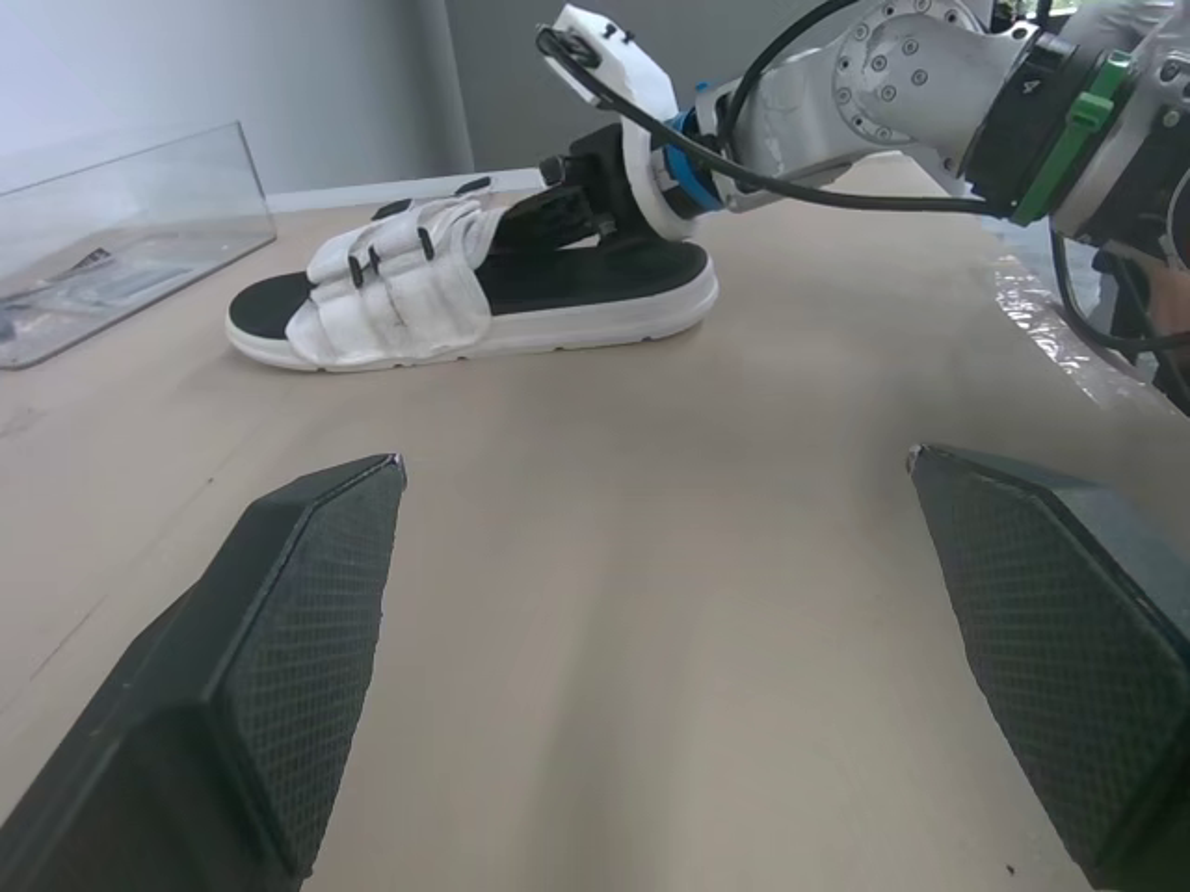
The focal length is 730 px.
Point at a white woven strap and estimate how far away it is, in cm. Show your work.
Position in the image: (395, 296)
Edge pixels: (386, 220), (409, 359)
Span in the image = √((409 − 386)² + (359 − 220)²) = 141 px
True span ≈ 6.7 cm
Depth = focal length × true span / span in the image = 730 × 6.7 / 141 = 34.7 cm
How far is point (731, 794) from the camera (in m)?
0.169
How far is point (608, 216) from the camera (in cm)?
35.5
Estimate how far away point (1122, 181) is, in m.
0.236
